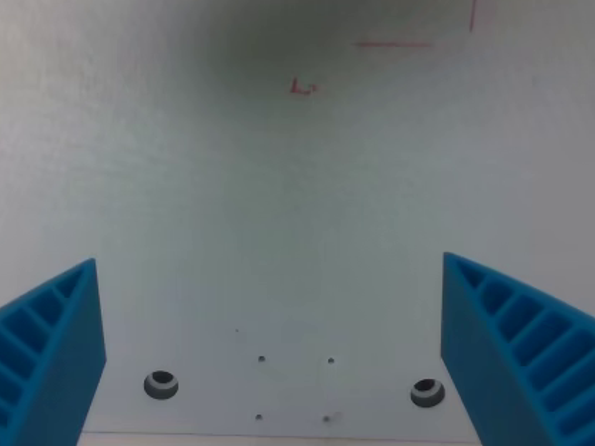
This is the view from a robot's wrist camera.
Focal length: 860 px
What's the 3D distance the pale grey metal plate located at (x=87, y=79) to the point at (x=324, y=116), in inches? No need to be exact.
Answer:
4
What is the depth value of the point at (x=27, y=190), in inches? No need to be exact.
Answer:
13
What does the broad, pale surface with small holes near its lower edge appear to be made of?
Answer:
The surface appears to be made of painted or coated metal.
How far away from the viewer does the pale grey metal plate located at (x=87, y=79) sit, in inches? No need to be exact.
Answer:
13
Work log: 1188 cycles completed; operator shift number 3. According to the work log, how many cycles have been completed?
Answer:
The work log states that 1188 cycles have been completed.
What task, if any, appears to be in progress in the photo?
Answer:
No clear task; nothing is being handled
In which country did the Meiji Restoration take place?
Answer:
The Meiji Restoration took place in Japan.
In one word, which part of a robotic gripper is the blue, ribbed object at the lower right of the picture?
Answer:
Finger
